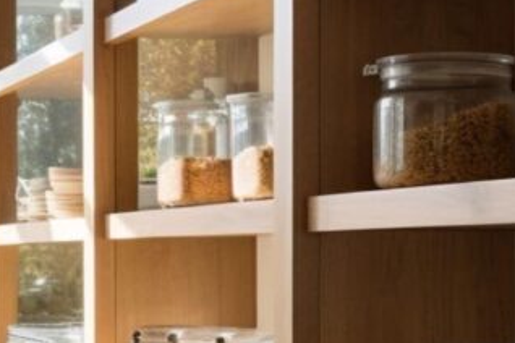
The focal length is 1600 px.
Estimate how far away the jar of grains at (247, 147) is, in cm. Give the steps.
Edges: (247, 92), (254, 201)
True size ≈ 17.9 cm
Size in the image = √((254 − 247)² + (201 − 92)²) = 109 px
Depth = focal length × true size ÷ size in the image = 1600 × 17.9 ÷ 109 = 262.8 cm
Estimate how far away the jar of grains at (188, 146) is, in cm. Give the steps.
Edges: (193, 97), (193, 205)
True size ≈ 19.7 cm
Size in the image = 205 − 97 = 108 px
Depth = focal length × true size ÷ size in the image = 1600 × 19.7 ÷ 108 = 291.9 cm
